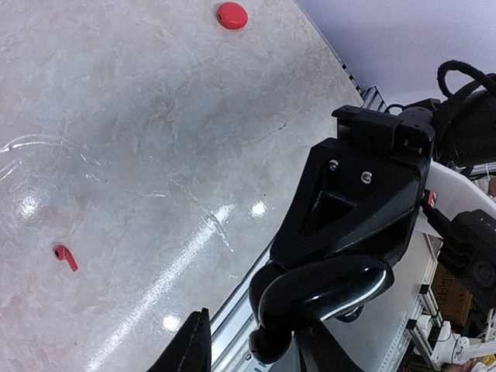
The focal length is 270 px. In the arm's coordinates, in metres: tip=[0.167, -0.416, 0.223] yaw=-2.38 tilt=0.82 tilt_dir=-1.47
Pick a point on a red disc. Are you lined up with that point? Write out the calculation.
Red disc: at (231, 15)
Where the gripper would land if lowered straight down: (252, 321)
Offset right in the image: about 0.096 m, after correcting for the viewing angle (in raw pixels, the point is left of the landing spot)
Offset up in the image: about 0.344 m
Image right, in the arm's axes = (cos(yaw), sin(yaw)) = (cos(-2.38), sin(-2.38)) = (-0.724, -0.690)
Image up, in the arm's axes = (-sin(yaw), cos(yaw)) = (0.690, -0.724)
Move = offset right * image right + offset up * image up = 0.096 * (-0.724, -0.690) + 0.344 * (0.690, -0.724) = (0.168, -0.315) m
Target = tip + move = (0.167, -0.416) + (0.168, -0.315) = (0.335, -0.731) m
Length of the move = sqrt(0.168^2 + (-0.315)^2) = 0.357 m
Lined up (within 0.02 m)? 0.357 >= 0.02, so no
